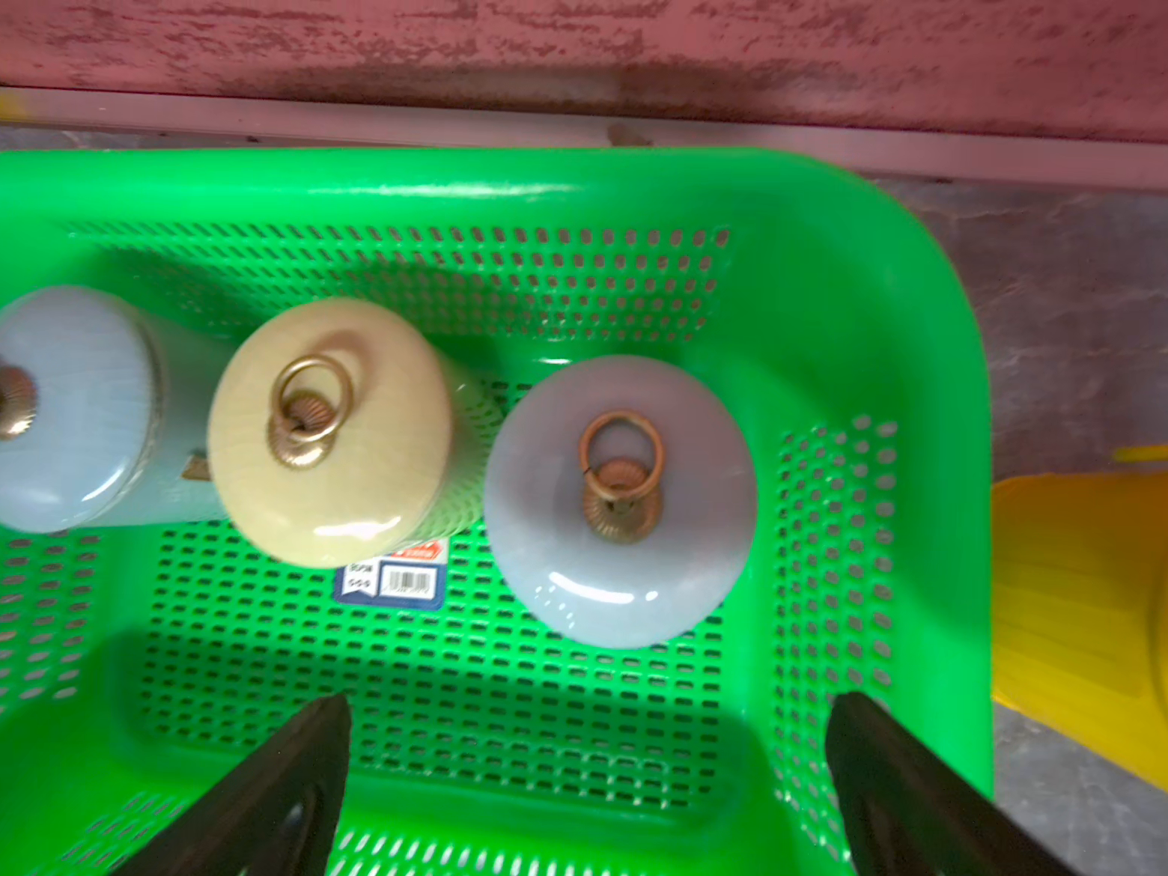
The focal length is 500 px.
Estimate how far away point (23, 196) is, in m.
0.176
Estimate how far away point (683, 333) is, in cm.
21.5
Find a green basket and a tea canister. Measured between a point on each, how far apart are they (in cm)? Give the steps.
Green basket: at (87, 665), depth ≈ 23.9 cm
Tea canister: at (76, 397), depth ≈ 16.1 cm
Gap in the image plane ≈ 13.5 cm
Depth gap = 23.9 − 16.1 = 7.8 cm
Distance = √(gap in the image plane² + depth gap²) = √(13.5² + 7.8²) = 15.6 cm
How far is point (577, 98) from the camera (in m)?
0.270
